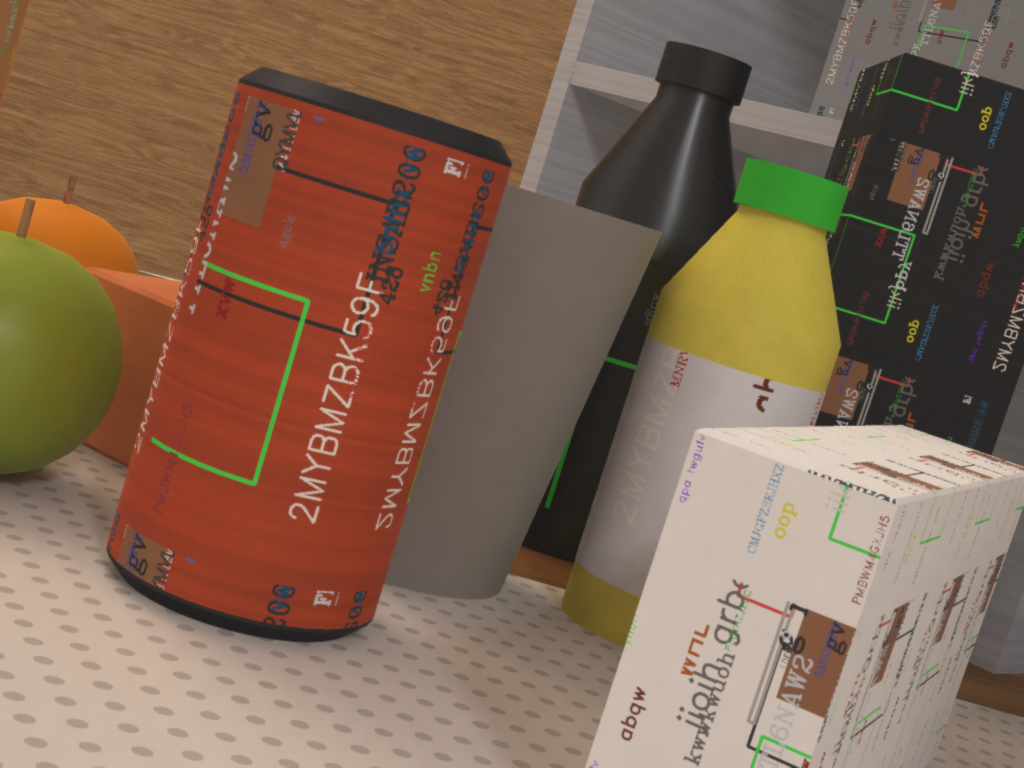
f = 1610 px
The estimated depth of the can at pixel [304, 359] from the camera is 14 in.
The estimated depth of the bottle at pixel [713, 371] from the camera is 17 in.
The estimated depth of point [979, 361] from the camera is 20 in.
